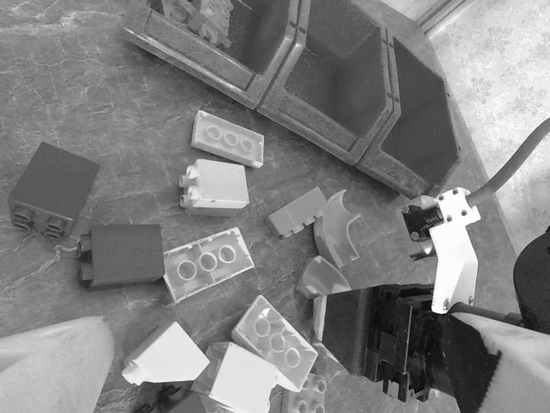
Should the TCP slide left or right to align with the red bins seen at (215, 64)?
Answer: Left!
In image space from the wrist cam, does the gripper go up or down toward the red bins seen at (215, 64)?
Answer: Up, in the image.
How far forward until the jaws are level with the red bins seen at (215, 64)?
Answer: Still 22.9 cm.
